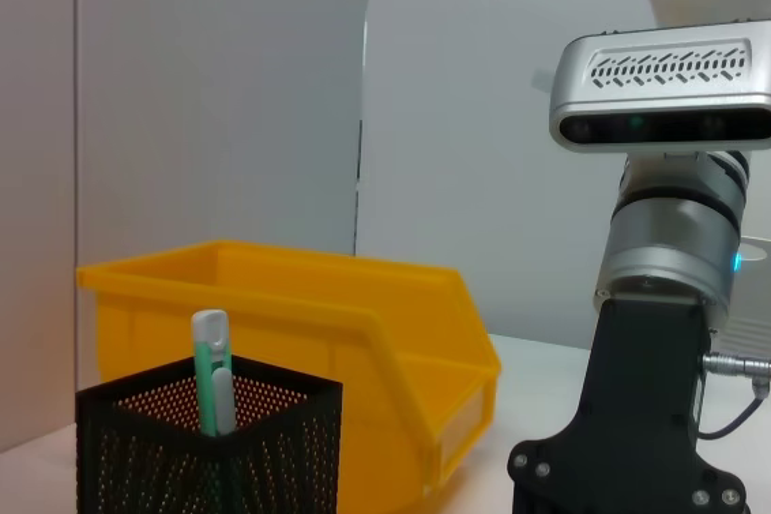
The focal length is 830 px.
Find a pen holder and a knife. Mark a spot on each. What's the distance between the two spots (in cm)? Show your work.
Pen holder: at (206, 477), depth ≈ 28.1 cm
Knife: at (211, 370), depth ≈ 35.0 cm
Difference in the image plane ≈ 3.0 cm
Depth difference = 35.0 - 28.1 = 6.9 cm
Distance = √(difference in the image plane² + depth difference²) = √(3.0² + 6.9²) = 7.5 cm
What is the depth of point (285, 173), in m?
0.780
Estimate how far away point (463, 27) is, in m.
0.887
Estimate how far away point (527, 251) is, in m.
0.909
